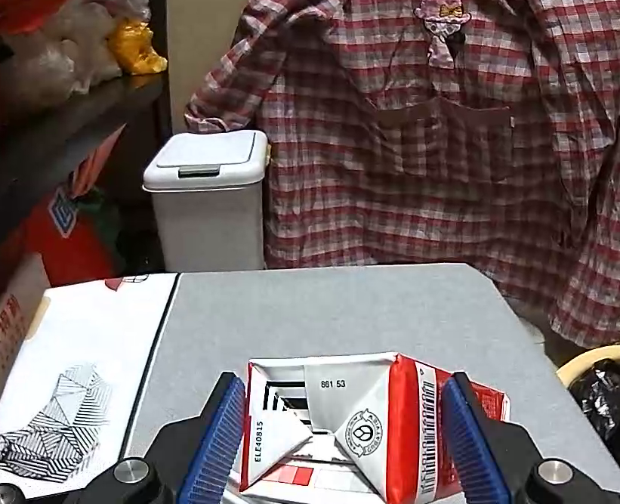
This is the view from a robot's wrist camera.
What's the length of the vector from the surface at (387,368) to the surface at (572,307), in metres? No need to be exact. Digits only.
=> 0.77
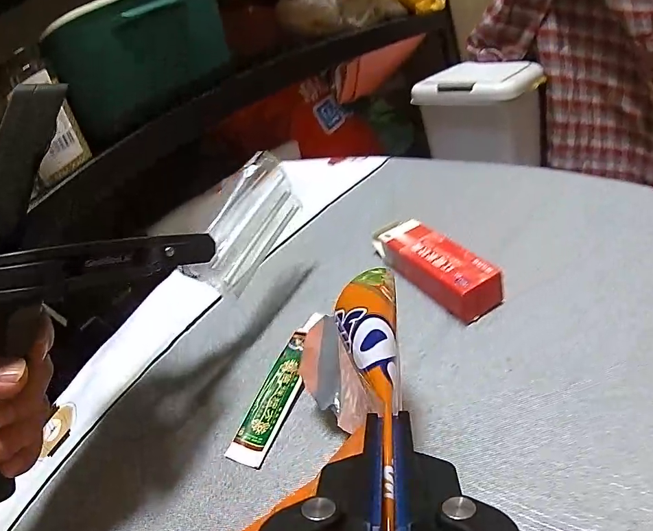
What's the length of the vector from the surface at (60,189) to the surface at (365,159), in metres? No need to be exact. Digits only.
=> 0.36
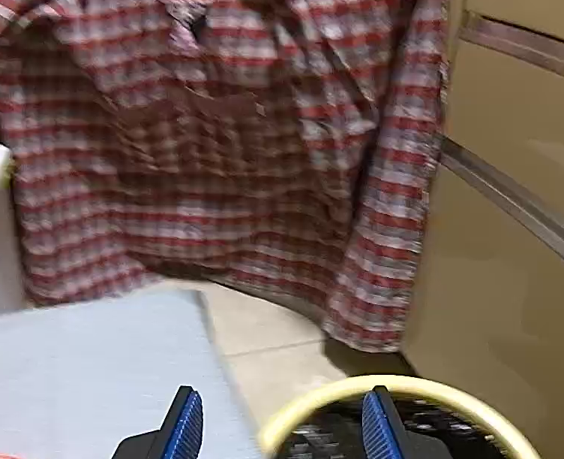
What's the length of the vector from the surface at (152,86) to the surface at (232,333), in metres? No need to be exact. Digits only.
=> 0.49
